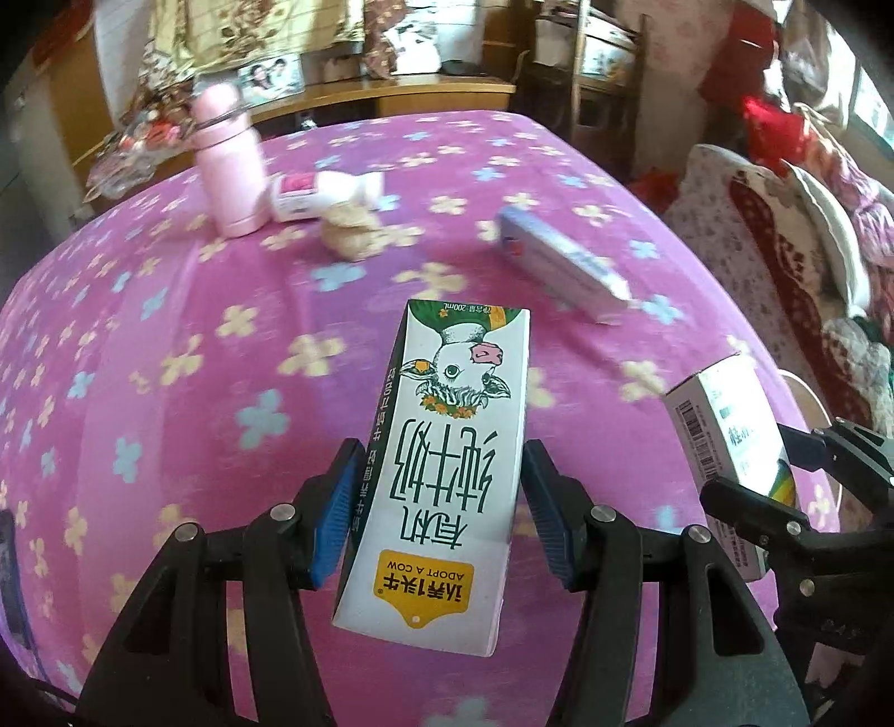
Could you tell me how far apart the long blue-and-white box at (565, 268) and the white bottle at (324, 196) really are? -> about 0.226 m
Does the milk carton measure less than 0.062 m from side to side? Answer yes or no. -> yes
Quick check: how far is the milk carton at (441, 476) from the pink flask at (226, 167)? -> about 0.331 m
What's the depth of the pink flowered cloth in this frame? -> about 0.244 m
